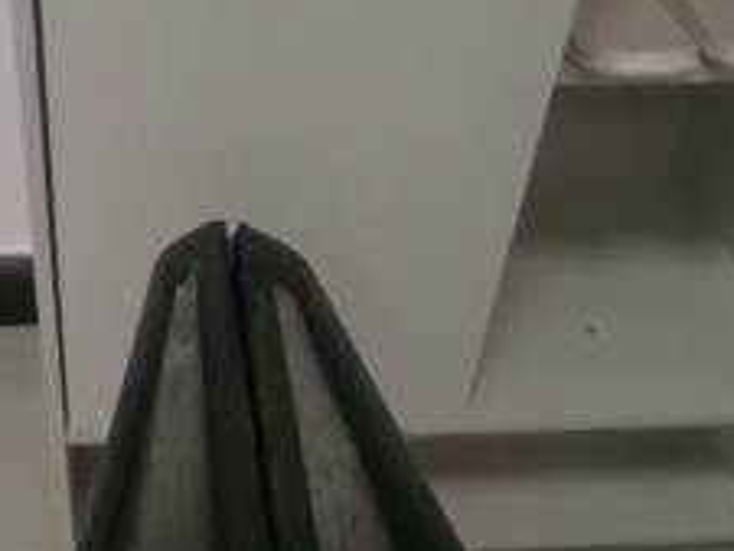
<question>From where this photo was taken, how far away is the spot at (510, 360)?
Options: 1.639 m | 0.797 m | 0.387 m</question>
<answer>0.797 m</answer>
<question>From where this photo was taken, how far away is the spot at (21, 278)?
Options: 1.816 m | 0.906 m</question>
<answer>0.906 m</answer>
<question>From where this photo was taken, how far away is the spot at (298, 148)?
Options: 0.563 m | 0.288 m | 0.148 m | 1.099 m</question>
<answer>0.563 m</answer>
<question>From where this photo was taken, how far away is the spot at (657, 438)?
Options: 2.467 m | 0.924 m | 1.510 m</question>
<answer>0.924 m</answer>
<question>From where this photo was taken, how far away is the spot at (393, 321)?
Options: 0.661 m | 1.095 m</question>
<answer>0.661 m</answer>
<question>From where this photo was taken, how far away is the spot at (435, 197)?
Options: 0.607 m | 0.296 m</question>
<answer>0.607 m</answer>
